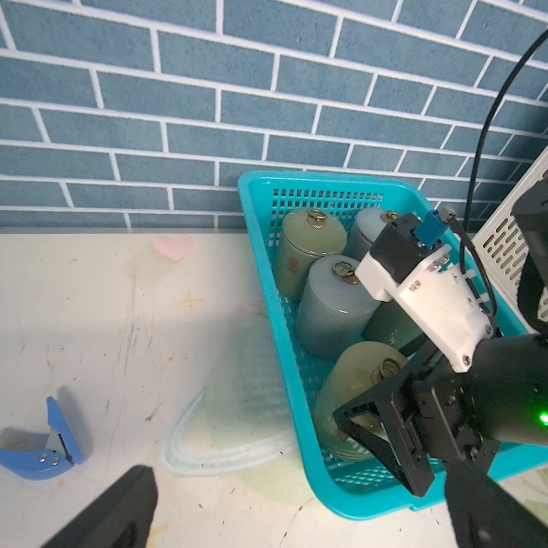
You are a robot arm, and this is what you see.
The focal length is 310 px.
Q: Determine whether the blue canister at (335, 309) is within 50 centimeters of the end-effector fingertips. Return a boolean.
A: true
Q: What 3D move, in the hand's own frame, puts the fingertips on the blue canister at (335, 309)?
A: 3.5 centimeters to the right, 6.4 centimeters down and 20.2 centimeters forward
